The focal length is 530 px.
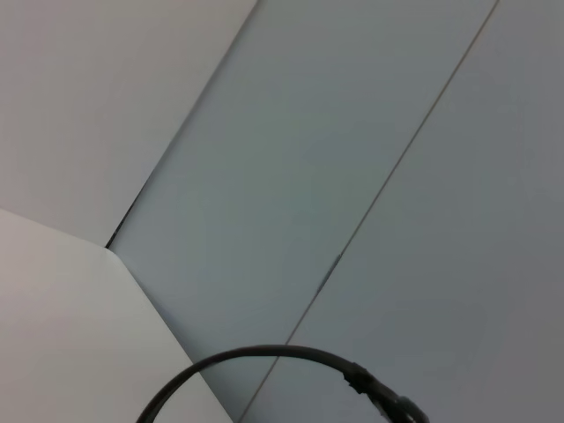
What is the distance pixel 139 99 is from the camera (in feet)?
2.517

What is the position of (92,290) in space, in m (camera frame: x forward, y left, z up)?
(0.652, 0.238, -0.094)

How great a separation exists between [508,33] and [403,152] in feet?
0.480

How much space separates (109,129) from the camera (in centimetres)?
76.2

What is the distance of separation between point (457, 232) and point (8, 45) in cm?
56.6

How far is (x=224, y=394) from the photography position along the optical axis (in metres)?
0.602

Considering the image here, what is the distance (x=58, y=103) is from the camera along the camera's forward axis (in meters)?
0.712

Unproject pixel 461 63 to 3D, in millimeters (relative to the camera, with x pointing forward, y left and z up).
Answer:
(534, -172, 148)

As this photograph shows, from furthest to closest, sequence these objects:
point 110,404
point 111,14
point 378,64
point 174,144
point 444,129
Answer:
point 174,144 → point 111,14 → point 378,64 → point 444,129 → point 110,404

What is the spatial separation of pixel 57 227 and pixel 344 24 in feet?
1.612

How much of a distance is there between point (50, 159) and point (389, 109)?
0.464 meters

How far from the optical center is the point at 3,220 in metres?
0.696

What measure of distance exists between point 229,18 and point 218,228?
319mm

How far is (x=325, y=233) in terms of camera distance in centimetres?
58.1

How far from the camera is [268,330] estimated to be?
0.590 meters

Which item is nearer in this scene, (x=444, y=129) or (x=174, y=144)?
(x=444, y=129)

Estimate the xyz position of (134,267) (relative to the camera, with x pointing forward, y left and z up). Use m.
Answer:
(0.792, 0.227, -0.081)

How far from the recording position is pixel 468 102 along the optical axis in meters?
0.513

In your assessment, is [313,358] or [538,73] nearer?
[538,73]

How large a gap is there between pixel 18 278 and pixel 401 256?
39.9 centimetres

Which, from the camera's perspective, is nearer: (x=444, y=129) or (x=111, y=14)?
(x=444, y=129)

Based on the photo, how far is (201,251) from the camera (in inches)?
27.93

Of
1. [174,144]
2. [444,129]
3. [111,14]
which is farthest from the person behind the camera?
[174,144]
